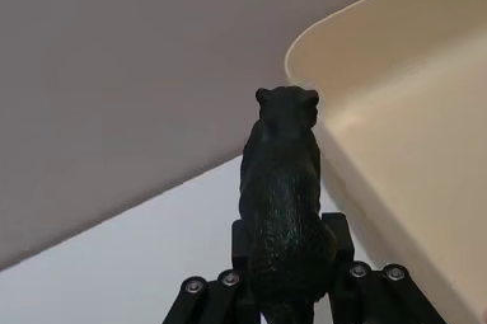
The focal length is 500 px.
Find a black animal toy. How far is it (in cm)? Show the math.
Pixel: (284, 202)
Edges: (240, 218), (319, 208)
Apparent size = √((319 − 240)² + (218 − 208)²) = 80 px
True size ≈ 2.5 cm
Depth = focal length × true size ÷ apparent size = 500 × 2.5 ÷ 80 = 15.6 cm
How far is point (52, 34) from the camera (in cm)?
29.6
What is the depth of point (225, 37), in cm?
34.1
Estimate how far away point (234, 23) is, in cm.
33.8
